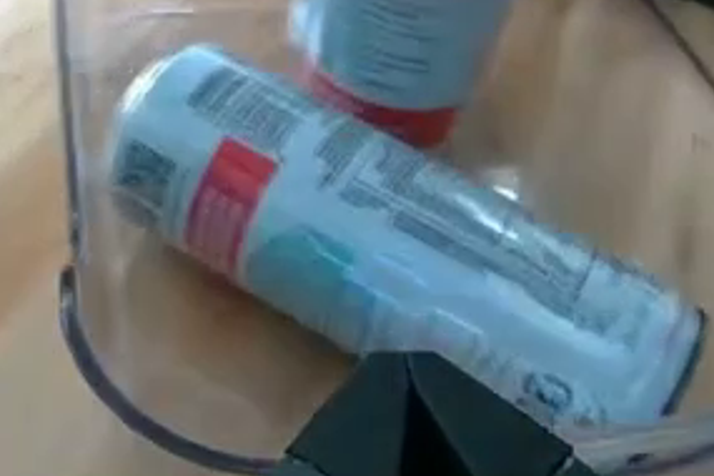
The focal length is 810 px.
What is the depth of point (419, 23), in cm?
21.3
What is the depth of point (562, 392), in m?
0.184
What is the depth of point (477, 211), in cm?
20.2
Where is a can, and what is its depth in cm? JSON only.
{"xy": [392, 254], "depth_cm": 19.5}
